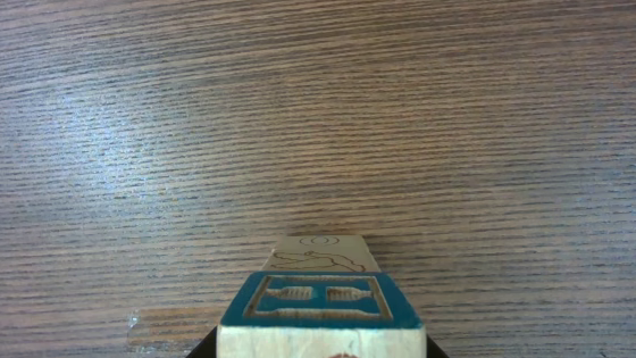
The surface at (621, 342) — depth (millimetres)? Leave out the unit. 138
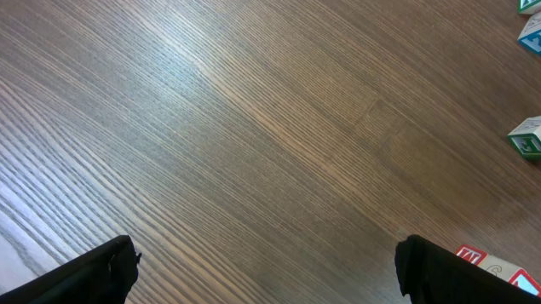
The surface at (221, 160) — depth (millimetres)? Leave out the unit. 271
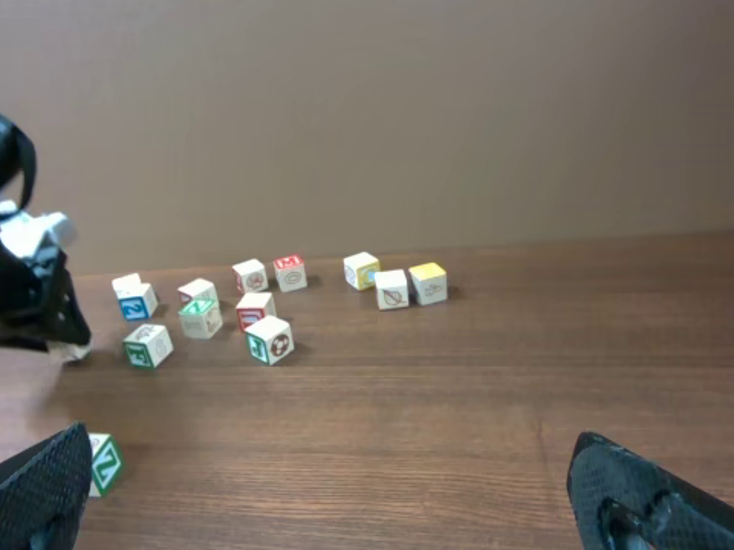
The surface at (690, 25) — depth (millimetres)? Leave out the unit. 511
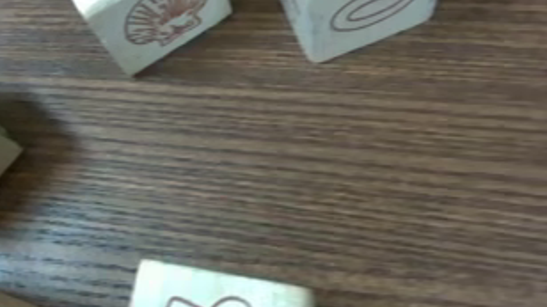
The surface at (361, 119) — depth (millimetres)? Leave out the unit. 137
